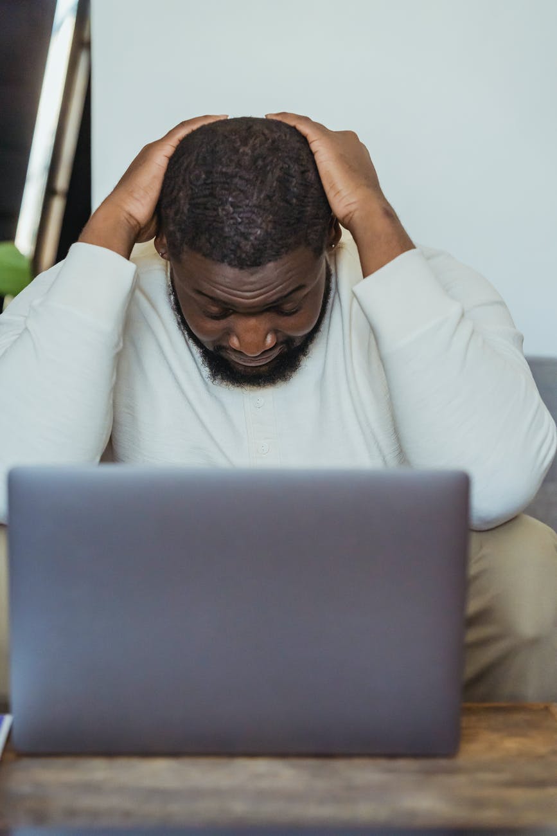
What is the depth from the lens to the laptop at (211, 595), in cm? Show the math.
Edges: (11, 609), (464, 615)
Actual size parallel to the image plane ≈ 31.3 cm
Size in pixels = √((464 − 11)² + (615 − 609)²) = 453 px
Focal length ≈ 2010 px
Depth = focal length × actual size ÷ size in pixels = 2010 × 31.3 ÷ 453 = 138.9 cm
